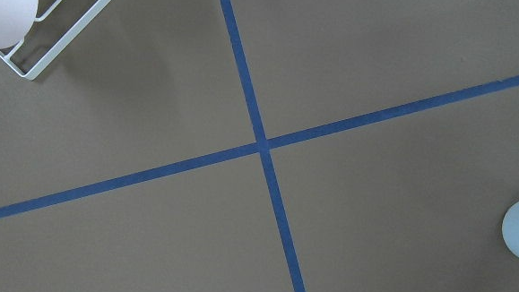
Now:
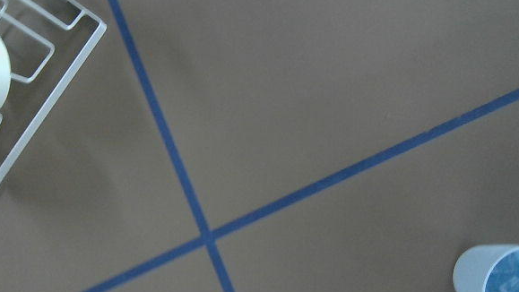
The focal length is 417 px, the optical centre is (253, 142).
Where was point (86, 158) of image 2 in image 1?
[149, 47]
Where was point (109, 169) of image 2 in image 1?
[171, 63]
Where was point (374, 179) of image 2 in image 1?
[439, 117]
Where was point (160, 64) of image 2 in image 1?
out of view
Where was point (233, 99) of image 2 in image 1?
[309, 14]
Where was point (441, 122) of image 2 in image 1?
[516, 72]
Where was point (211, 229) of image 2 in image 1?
[267, 138]
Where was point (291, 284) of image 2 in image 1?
[338, 207]
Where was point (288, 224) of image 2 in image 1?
[344, 147]
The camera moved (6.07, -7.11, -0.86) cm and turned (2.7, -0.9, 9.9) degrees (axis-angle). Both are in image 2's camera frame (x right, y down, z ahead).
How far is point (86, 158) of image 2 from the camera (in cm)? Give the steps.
Same point in image 1: (149, 47)
Lens distortion: small
Without the rotation = (149, 47) rotated by (-2.7, 0.9, -9.9) degrees = (144, 86)
Parallax in y = 86 - 158 = -72 px
Pixels from centre = 86 - 142 = -56 px
Depth = (focal length * move down - pixels from centre * move ahead) / parallax = (417 * (-7.11) - (-56) * (-0.86)) / (-72) = (-2964.87 - 48.16) / (-72) = -3013.03 / (-72) = 41.8 cm
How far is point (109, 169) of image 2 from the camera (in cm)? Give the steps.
Same point in image 1: (171, 63)
Lens distortion: small
Without the rotation = (171, 63) rotated by (-2.7, 0.9, -9.9) degrees = (168, 98)
Parallax in y = 98 - 169 = -71 px
Pixels from centre = 98 - 142 = -44 px
Depth = (focal length * move down - pixels from centre * move ahead) / parallax = (417 * (-7.11) - (-44) * (-0.86)) / (-71) = (-2964.87 - 37.84) / (-71) = -3002.71 / (-71) = 42.3 cm
